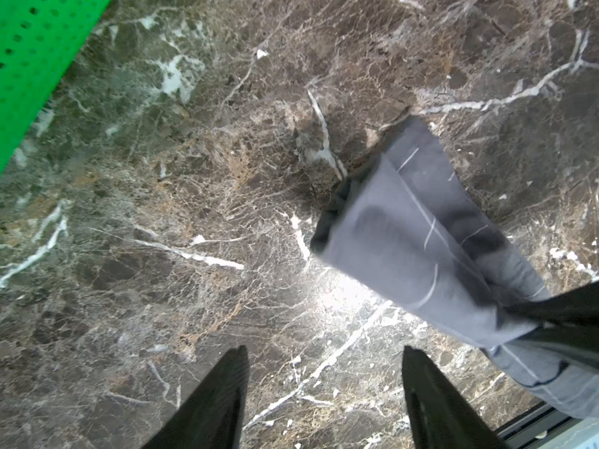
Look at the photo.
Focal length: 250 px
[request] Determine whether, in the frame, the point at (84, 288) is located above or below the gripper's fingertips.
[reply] above
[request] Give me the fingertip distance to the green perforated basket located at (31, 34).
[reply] roughly 0.200 m
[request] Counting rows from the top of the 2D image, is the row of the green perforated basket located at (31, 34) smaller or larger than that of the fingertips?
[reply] smaller
